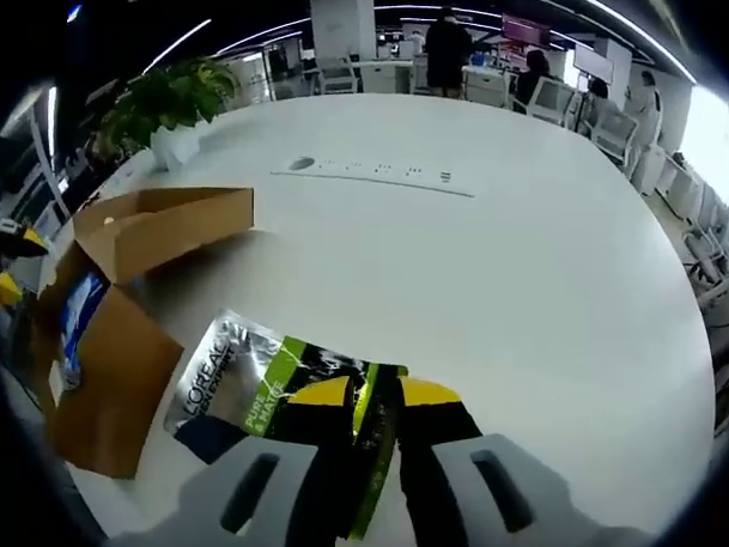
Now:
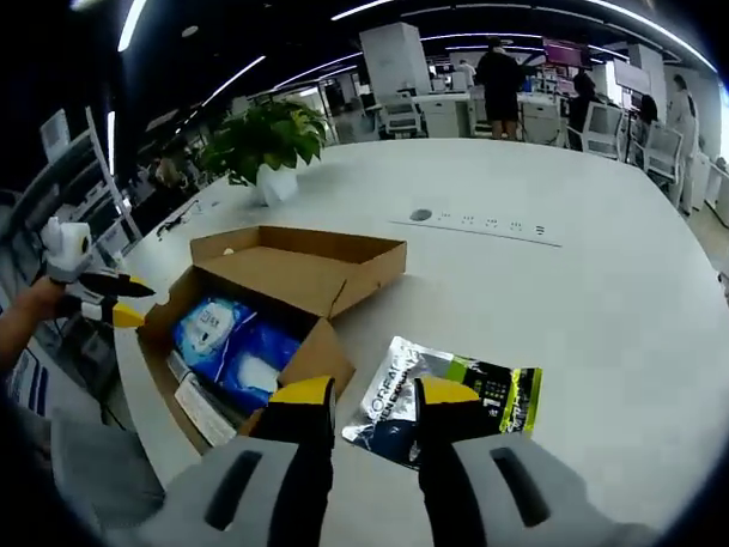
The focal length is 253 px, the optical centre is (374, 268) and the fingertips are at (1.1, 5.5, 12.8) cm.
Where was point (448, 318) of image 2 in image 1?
[289, 282]
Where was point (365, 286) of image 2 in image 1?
[170, 244]
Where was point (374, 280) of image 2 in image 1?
[189, 236]
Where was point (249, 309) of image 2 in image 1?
[99, 281]
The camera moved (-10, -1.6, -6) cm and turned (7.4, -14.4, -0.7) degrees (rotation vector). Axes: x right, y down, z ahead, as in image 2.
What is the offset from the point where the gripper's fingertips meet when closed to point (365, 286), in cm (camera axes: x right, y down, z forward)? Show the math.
Same point in image 1: (170, 244)
Lens distortion: too large to triangulate
Depth: about 23.1 cm
Right of the camera = (x - centre x) * depth / focal length = (365 - 374) * 23.1 / 253 = -0.8 cm
Down from the camera = (y - centre y) * depth / focal length = (286 - 268) * 23.1 / 253 = 1.6 cm
From the fingertips = (right, down, depth) - fingertips = (-0.8, 1.6, 23.1) - (1.1, 5.5, 12.8) = (-1.9, -3.9, 10.3) cm
Would closing now pinch that exact spot? no
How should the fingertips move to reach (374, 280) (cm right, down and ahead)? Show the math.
Same point in image 1: (189, 236)
Lens distortion: too large to triangulate
Depth: about 24.2 cm
Right of the camera = (x - centre x) * depth / focal length = (374 - 374) * 24.2 / 253 = 0.0 cm
Down from the camera = (y - centre y) * depth / focal length = (280 - 268) * 24.2 / 253 = 1.1 cm
From the fingertips = (right, down, depth) - fingertips = (0.0, 1.1, 24.2) - (1.1, 5.5, 12.8) = (-1.1, -4.4, 11.4) cm
Would closing now pinch that exact spot? no
